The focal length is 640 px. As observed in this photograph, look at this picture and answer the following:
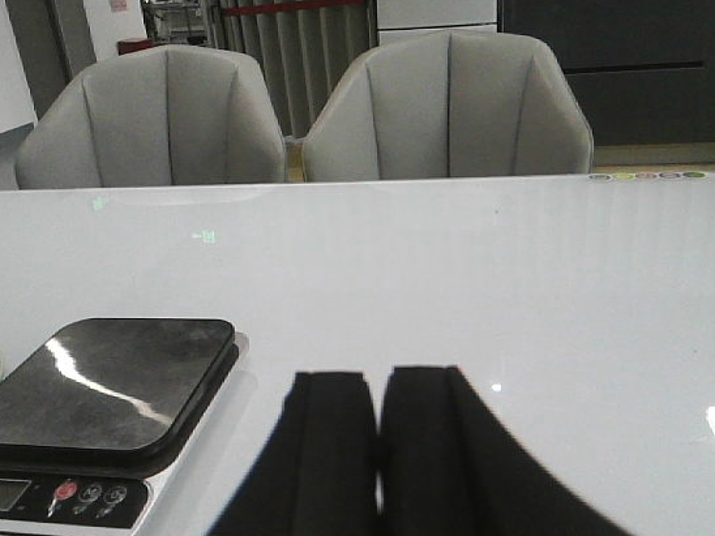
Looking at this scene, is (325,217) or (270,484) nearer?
(270,484)

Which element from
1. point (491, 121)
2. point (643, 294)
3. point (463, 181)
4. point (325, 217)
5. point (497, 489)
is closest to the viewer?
point (497, 489)

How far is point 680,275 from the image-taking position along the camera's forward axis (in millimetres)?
569

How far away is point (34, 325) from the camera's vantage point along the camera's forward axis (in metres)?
0.580

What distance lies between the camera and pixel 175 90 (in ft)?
3.956

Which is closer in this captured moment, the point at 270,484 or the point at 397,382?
the point at 270,484

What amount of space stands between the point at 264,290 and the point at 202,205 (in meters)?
0.290

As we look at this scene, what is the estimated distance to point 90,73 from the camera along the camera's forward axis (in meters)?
1.188

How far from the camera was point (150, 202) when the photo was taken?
0.879 m

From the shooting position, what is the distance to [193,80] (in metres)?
1.187

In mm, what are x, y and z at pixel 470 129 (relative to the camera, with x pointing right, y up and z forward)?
(198, 243, 1118)

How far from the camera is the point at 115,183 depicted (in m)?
1.217

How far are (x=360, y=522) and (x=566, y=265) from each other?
22.02 inches

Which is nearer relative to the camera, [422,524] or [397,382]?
[422,524]

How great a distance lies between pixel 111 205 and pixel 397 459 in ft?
2.825

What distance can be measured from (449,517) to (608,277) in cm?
53.5

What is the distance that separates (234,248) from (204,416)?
32.9 cm

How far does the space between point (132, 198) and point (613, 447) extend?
28.42 inches

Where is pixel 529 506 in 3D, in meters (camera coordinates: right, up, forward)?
(0.021, -0.030, 0.082)

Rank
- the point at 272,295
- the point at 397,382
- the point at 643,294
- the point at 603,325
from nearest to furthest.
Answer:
the point at 397,382 → the point at 603,325 → the point at 643,294 → the point at 272,295

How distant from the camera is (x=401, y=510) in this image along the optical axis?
0.291 feet

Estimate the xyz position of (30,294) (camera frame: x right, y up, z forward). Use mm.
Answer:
(-321, -25, 642)

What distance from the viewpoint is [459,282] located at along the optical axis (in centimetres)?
58.9
